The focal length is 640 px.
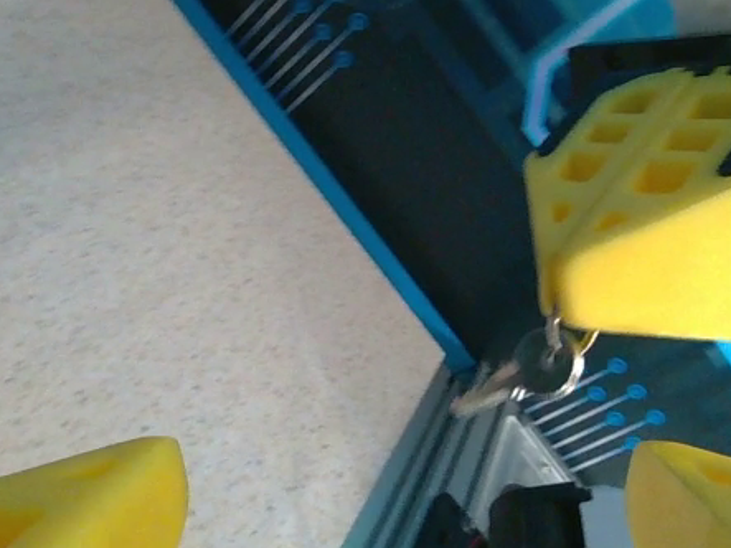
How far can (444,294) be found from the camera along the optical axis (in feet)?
2.444

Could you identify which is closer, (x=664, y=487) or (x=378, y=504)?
(x=664, y=487)

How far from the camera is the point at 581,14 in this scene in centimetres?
58.1

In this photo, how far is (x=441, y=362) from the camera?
0.687m

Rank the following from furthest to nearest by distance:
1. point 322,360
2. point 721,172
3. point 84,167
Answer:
point 322,360, point 84,167, point 721,172

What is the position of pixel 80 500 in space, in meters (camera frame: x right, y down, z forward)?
(-0.032, 0.025, 0.074)

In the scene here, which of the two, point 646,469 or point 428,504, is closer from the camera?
point 646,469

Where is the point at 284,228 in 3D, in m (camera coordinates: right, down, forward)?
(-0.075, -0.043, 0.606)

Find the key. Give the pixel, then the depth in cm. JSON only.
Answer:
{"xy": [525, 370], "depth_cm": 13.1}

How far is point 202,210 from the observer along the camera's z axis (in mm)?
536

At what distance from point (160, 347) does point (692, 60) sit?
37.2cm

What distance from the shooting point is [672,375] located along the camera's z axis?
67.5 cm

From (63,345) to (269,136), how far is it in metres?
0.345

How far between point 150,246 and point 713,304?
0.424m

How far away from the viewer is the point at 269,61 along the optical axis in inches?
28.39

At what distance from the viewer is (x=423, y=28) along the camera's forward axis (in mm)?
642

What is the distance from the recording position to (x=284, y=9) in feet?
2.267

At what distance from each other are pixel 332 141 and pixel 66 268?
1.235ft
